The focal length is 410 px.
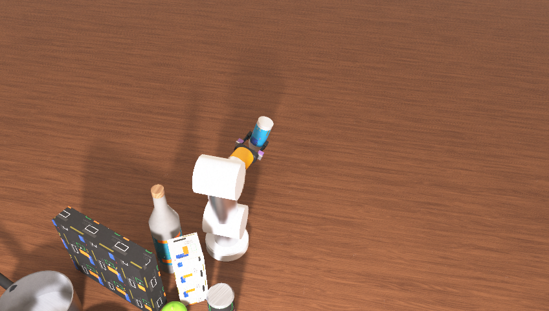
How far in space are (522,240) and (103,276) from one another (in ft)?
4.04

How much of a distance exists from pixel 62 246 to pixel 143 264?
1.404 feet

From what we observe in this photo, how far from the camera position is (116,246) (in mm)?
955

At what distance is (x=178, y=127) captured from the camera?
1629mm

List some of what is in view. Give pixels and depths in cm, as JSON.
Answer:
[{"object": "box", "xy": [112, 260], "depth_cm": 95.8}, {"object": "bottle", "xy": [163, 227], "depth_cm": 102.5}]

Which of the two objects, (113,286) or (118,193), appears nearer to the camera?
(113,286)

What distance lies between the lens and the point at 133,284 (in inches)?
38.85

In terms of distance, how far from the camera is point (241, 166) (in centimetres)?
98.8

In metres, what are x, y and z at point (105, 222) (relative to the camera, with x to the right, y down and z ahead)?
(-0.520, 0.206, 1.274)

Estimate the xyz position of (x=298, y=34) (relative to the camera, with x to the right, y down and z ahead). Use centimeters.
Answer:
(13.3, -66.6, 227.6)

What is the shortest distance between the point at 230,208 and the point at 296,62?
1.17 m

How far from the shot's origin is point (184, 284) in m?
1.02

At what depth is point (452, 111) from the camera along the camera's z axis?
1790 millimetres

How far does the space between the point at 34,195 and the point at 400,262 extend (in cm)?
116.4

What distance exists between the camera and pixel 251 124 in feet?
5.47

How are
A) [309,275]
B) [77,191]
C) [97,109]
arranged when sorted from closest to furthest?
[309,275] < [77,191] < [97,109]

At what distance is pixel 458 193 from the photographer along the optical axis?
1.43m
